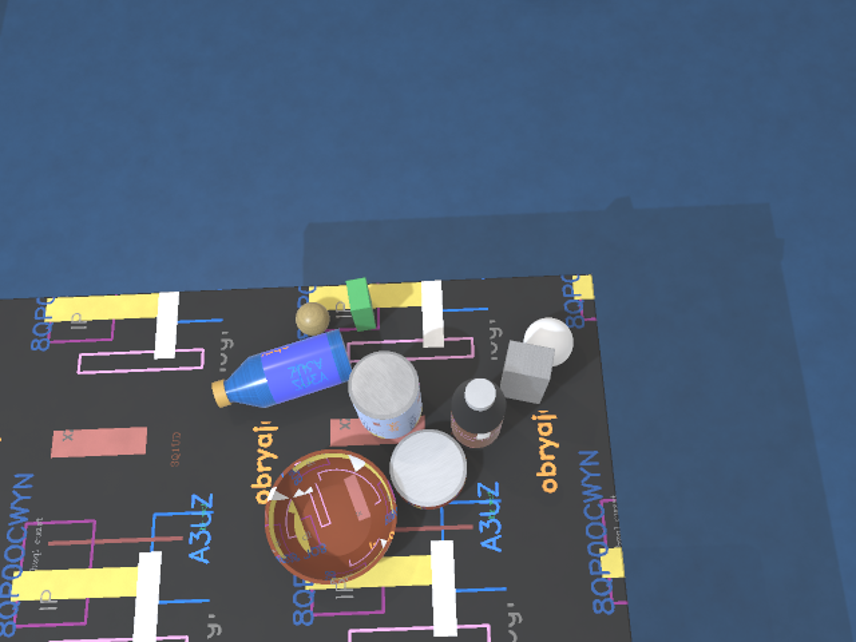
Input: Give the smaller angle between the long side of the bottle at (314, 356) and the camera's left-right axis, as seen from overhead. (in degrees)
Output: 18
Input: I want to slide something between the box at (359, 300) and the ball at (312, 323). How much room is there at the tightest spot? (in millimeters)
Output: 29
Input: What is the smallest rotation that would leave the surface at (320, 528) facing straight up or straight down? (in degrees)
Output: 0
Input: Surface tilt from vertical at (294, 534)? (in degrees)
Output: 43
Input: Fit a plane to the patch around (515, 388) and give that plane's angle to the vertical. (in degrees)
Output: 0
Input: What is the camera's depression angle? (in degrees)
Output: 71
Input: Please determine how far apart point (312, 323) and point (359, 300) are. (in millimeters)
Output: 71
